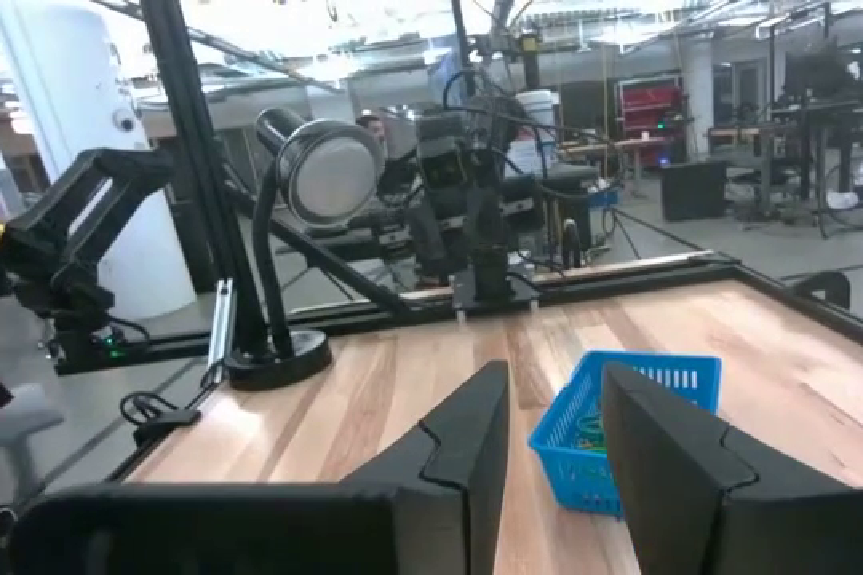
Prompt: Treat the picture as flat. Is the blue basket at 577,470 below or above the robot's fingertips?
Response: Below

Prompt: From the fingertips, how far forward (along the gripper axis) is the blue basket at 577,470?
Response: About 7.0 inches

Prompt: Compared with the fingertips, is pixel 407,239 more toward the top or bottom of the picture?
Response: Top

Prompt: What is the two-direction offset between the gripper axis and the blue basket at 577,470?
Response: 1.4 inches right / 6.7 inches down

